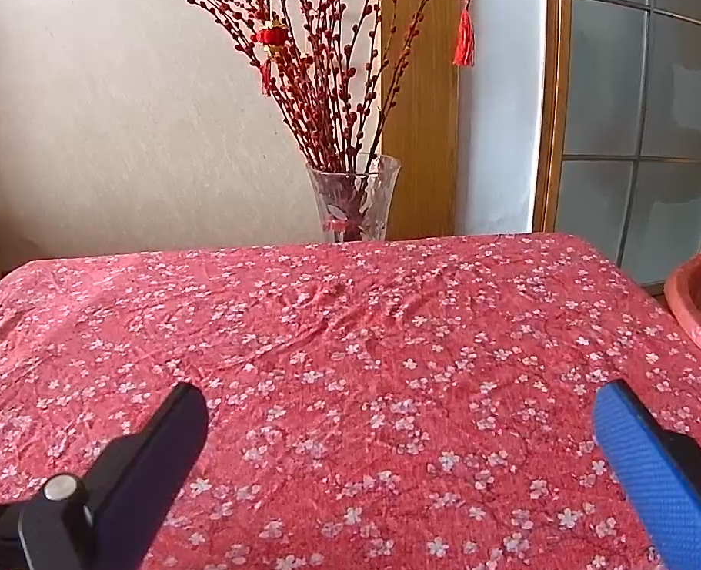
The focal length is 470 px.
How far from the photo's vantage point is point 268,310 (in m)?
0.389

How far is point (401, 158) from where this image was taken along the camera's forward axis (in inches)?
37.30

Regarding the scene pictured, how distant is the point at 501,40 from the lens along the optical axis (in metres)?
0.858

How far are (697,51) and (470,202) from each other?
1.086 metres

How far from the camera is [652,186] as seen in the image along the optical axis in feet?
4.511

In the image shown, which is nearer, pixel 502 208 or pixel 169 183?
pixel 169 183

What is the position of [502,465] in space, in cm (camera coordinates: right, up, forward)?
(7.9, -9.8, 23.1)

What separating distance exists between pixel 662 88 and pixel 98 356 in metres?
1.652

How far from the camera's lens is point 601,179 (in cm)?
135.3

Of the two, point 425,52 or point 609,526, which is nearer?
point 609,526

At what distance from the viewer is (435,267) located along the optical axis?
1.468 feet

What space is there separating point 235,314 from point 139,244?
741 mm

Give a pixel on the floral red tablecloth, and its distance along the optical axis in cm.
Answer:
[328,370], 31.5 cm

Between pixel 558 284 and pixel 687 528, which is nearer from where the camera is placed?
pixel 687 528

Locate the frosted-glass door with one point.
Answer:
(645, 47)

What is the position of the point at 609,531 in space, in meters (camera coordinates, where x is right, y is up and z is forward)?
(0.121, -0.122, 0.182)

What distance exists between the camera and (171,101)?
0.867 metres

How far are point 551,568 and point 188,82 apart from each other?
960 millimetres

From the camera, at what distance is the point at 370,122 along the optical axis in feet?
3.007
